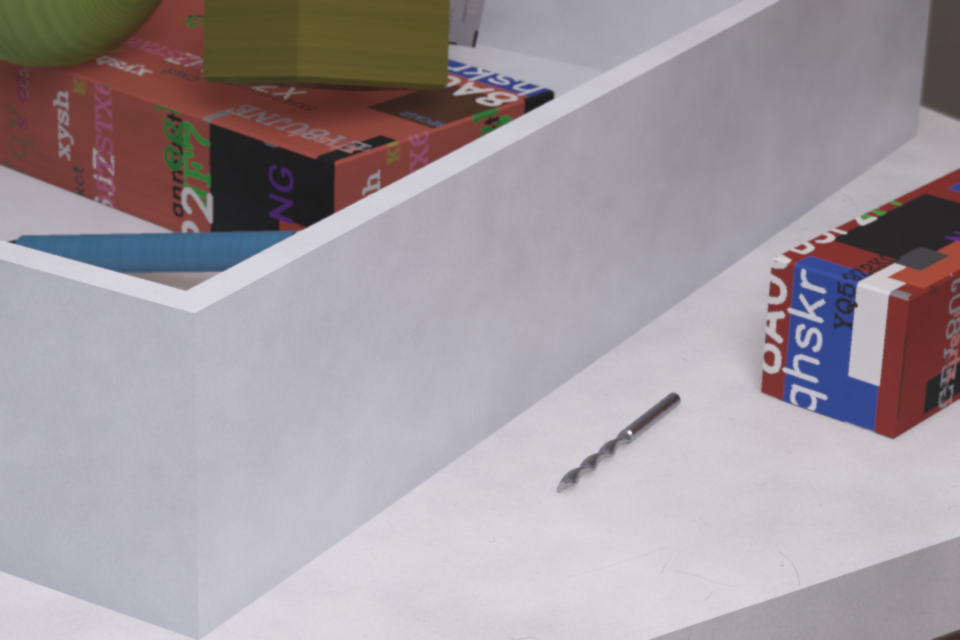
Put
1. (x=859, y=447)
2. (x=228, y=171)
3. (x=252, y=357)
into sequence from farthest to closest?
1. (x=228, y=171)
2. (x=859, y=447)
3. (x=252, y=357)

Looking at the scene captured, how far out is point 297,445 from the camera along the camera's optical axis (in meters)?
0.566

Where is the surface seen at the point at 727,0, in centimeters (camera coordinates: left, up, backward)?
(-8.3, 10.8, -87.8)

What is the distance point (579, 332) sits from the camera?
26.63 inches

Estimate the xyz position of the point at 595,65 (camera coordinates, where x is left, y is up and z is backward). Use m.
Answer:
(-0.041, 0.089, -0.914)

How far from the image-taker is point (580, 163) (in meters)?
0.654

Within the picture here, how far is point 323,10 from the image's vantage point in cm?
69.9

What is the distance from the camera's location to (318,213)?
0.712 m

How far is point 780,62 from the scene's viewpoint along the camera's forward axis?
0.752 metres

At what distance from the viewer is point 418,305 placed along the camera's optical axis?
0.599 meters

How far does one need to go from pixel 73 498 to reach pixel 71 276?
0.167 feet

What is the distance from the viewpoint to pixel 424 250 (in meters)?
0.595

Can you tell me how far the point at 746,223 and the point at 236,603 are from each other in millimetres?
253

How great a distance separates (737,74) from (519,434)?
140 mm

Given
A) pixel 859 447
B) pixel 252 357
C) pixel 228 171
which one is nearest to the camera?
pixel 252 357

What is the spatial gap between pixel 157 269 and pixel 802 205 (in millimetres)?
206

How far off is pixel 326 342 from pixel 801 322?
14.6 cm

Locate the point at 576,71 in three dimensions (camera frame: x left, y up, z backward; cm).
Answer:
(-3.4, 8.7, -91.1)

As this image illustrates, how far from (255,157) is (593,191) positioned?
109 millimetres

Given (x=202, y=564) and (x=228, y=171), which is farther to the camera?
(x=228, y=171)

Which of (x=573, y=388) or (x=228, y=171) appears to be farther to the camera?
(x=228, y=171)

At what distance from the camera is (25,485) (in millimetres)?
561
